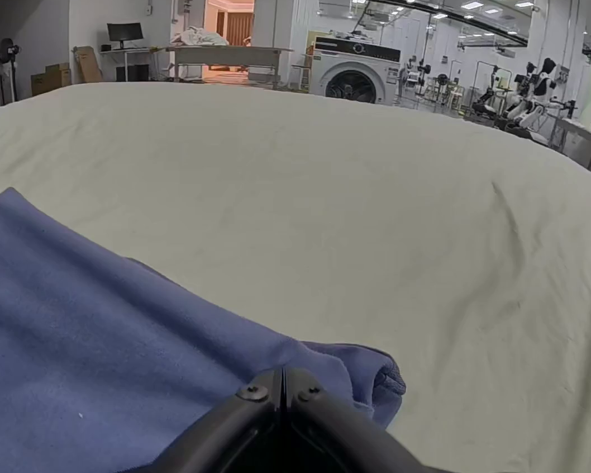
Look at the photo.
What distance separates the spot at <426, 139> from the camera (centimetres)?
~58.5 cm

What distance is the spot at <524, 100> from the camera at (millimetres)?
~4004 mm

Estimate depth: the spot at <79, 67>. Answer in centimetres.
~404.1 cm

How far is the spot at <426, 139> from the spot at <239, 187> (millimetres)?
~451 mm

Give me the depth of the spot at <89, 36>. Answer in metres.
~4.060 m

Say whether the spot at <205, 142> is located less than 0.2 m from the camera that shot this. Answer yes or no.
no

